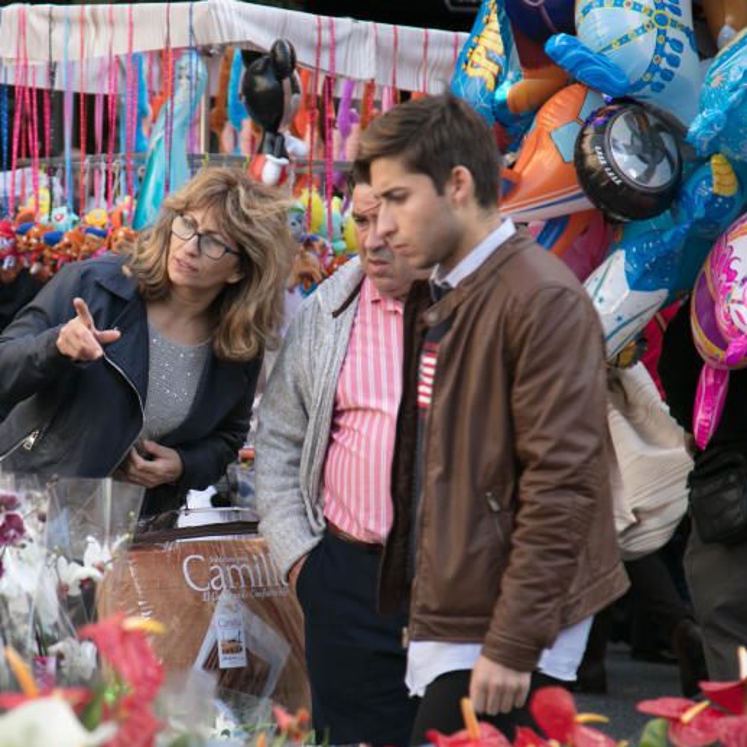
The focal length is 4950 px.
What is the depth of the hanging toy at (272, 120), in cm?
977.4
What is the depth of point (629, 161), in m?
8.700
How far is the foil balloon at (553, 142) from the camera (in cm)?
894.2
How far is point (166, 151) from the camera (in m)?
9.903
